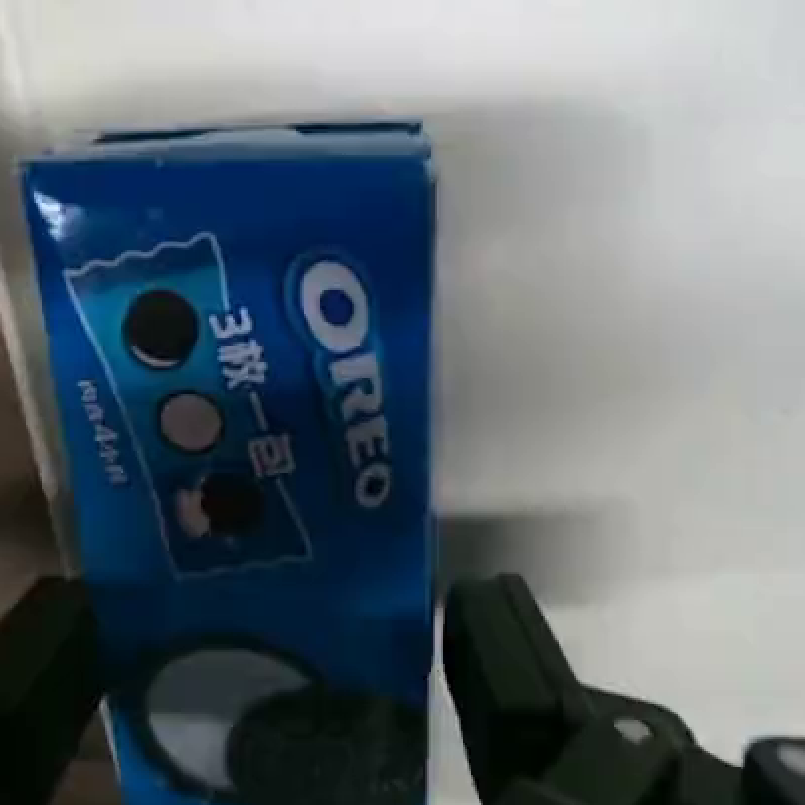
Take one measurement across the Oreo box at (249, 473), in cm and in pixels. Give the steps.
Real size ≈ 5.8 cm
Endpoints: (70, 473), (428, 473)
Size in the image = 428 - 70 = 358 px
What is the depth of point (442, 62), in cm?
15.1
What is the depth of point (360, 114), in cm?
15.6
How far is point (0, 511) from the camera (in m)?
0.199
